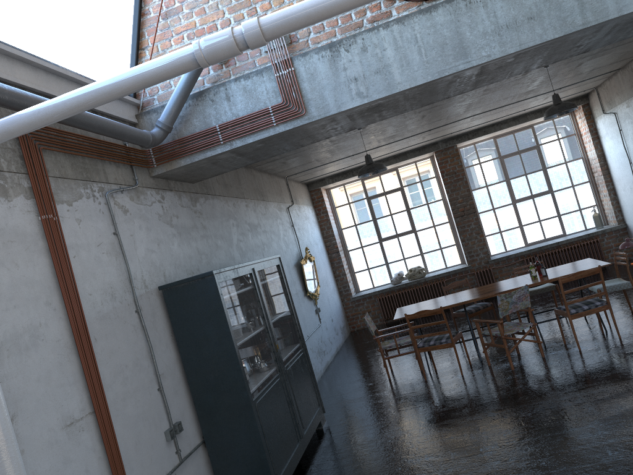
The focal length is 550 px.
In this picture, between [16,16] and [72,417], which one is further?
[16,16]

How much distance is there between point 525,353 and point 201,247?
4.70 m

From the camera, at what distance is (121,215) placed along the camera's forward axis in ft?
16.2

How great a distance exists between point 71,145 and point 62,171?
27cm

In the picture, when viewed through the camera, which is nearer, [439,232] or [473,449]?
[473,449]

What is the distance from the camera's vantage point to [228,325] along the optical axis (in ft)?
16.5

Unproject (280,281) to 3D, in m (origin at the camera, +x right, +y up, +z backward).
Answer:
(-0.47, -0.57, -7.17)

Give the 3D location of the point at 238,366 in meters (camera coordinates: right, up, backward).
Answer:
(-0.71, -1.18, -5.02)

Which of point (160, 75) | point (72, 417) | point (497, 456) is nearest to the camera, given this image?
point (160, 75)

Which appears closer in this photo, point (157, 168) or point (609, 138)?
point (157, 168)

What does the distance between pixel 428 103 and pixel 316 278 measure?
19.7ft

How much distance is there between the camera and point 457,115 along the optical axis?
10.3 m

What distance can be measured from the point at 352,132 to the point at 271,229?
216 centimetres

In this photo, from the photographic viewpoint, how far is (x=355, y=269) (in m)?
14.5

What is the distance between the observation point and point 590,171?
13.2m

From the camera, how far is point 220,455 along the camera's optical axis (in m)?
5.08

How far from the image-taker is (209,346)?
16.6 ft

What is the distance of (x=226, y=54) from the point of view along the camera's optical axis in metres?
2.19

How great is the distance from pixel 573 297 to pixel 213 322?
787 cm

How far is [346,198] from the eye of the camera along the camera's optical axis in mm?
14503

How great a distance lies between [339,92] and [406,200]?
9138 millimetres

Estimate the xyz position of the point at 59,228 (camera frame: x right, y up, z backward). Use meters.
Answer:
(-1.87, 0.07, -3.99)

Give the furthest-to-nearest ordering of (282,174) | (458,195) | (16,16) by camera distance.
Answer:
(458,195)
(282,174)
(16,16)
